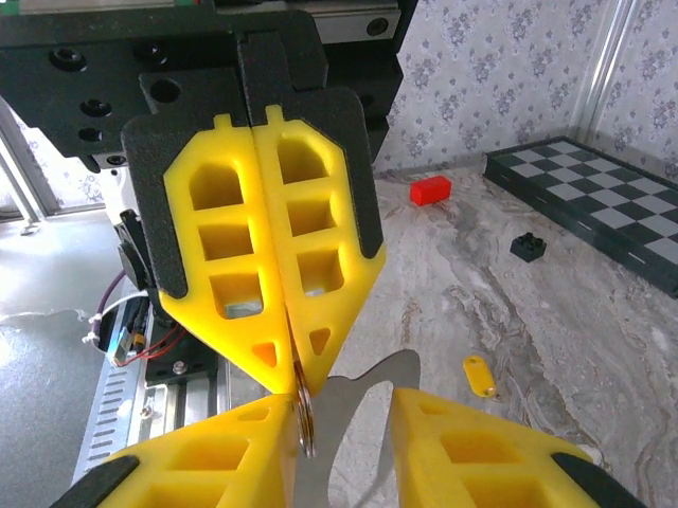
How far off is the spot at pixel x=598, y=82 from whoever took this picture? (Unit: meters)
~0.777 meters
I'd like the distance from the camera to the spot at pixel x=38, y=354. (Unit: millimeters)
~446 millimeters
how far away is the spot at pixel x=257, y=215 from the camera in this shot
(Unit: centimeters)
~8.9 centimeters
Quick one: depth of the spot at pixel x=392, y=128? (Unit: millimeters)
~756 millimeters
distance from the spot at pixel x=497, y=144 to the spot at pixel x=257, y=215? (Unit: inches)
~33.1 inches
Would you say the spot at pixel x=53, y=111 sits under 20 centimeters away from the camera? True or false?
true
